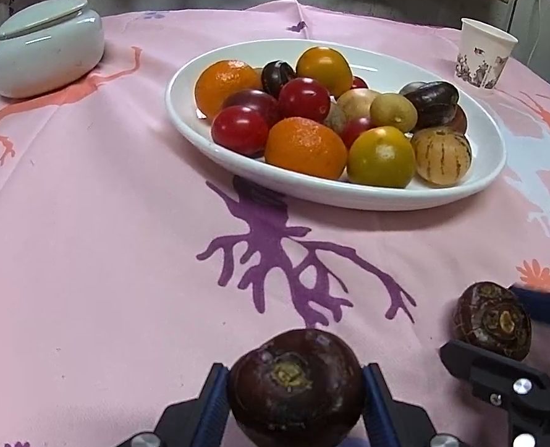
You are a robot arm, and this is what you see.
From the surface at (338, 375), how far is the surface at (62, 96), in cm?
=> 35.8 cm.
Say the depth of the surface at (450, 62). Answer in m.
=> 0.451 m.
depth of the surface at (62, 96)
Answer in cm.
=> 31.8 cm.
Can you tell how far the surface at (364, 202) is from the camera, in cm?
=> 19.0 cm.
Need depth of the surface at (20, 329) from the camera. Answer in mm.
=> 145 mm.
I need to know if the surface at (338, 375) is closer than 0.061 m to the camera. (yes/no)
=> No.
